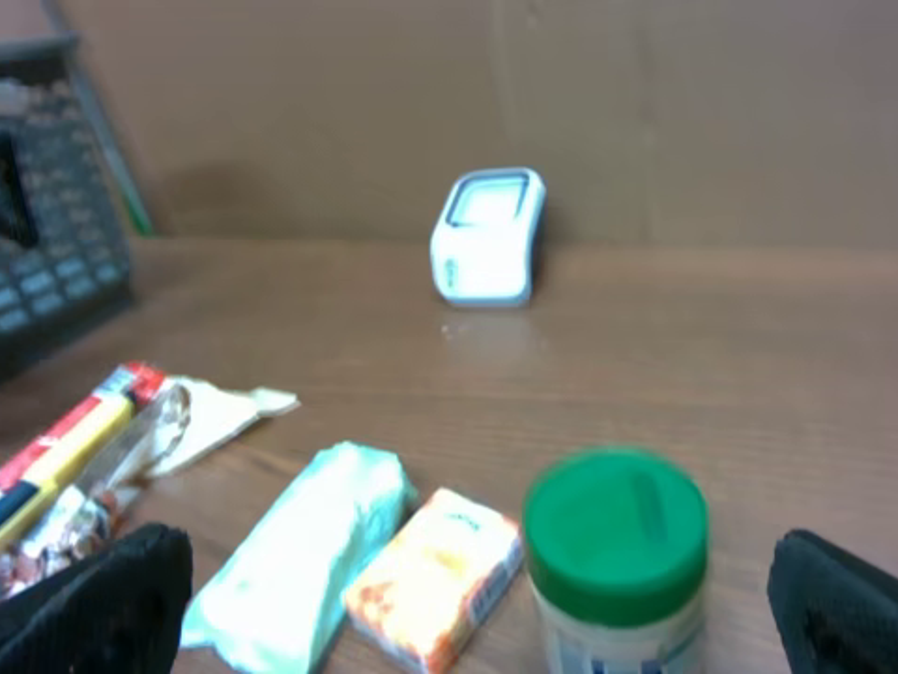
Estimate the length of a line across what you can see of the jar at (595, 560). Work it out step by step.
Physical size ≈ 5.8 cm
Opposite edges: (528, 560), (706, 560)
Apparent size = 706 - 528 = 178 px
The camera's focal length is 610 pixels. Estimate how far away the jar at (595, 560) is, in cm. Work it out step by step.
Depth = focal length * physical size / apparent size = 610 * 5.8 / 178 = 19.9 cm
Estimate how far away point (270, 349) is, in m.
0.553
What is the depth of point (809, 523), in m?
0.293
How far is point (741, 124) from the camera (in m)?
0.530
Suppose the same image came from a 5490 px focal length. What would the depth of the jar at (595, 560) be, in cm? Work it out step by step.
Depth = focal length * physical size / apparent size = 5490 * 5.8 / 178 = 178.9 cm
